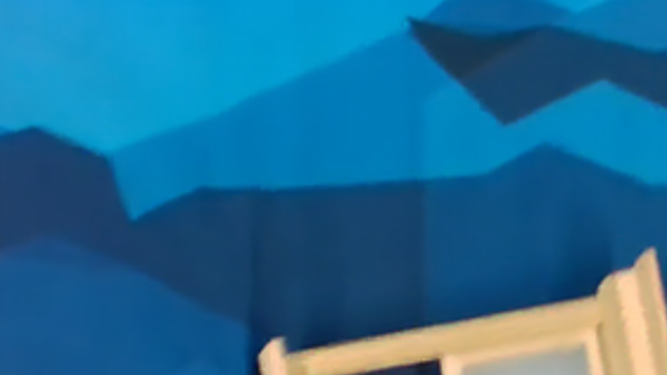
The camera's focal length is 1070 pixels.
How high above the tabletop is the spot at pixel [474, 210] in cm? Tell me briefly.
Its height is 0.0 centimeters.
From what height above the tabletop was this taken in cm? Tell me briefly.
The camera is at 38.7 centimeters.
